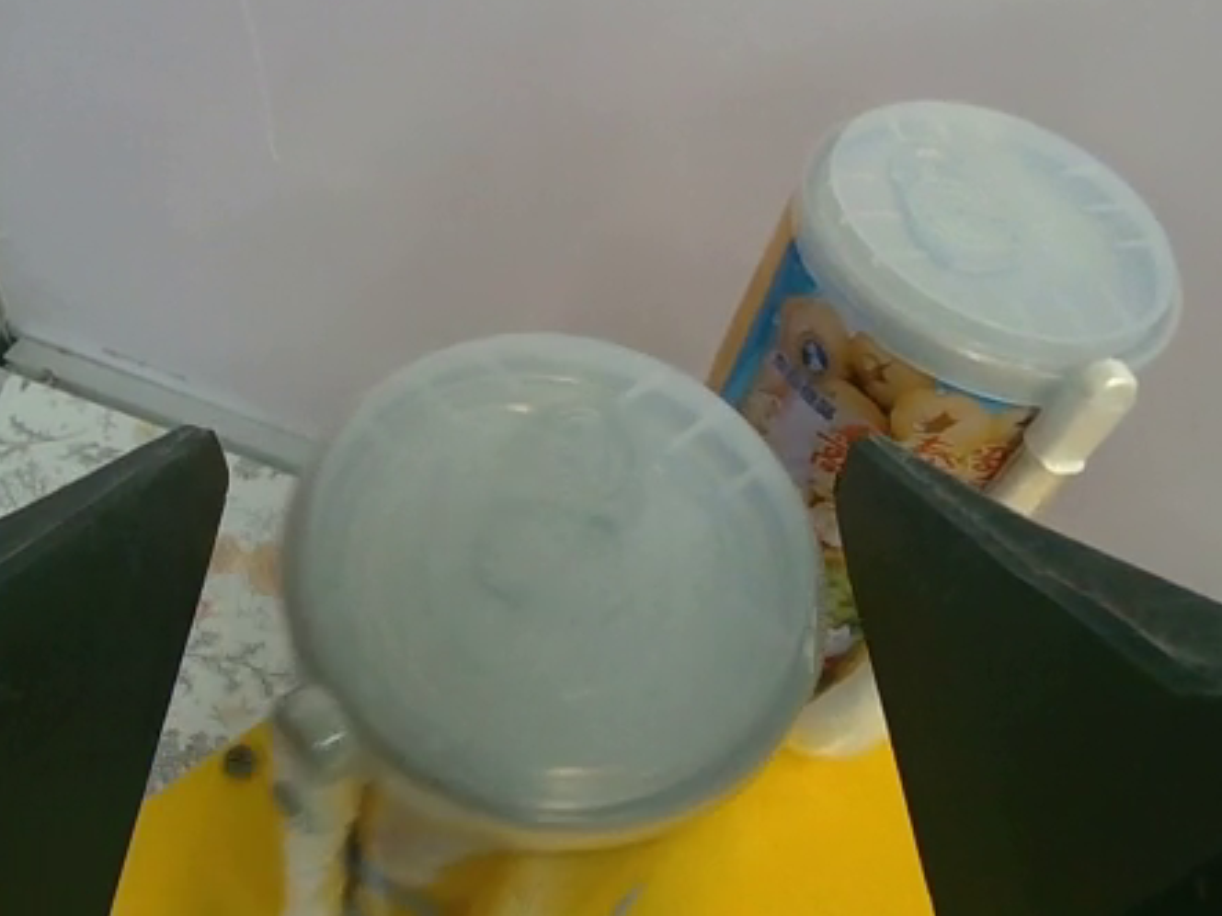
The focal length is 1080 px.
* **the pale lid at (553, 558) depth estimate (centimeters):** 12.5
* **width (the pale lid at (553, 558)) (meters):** 0.063
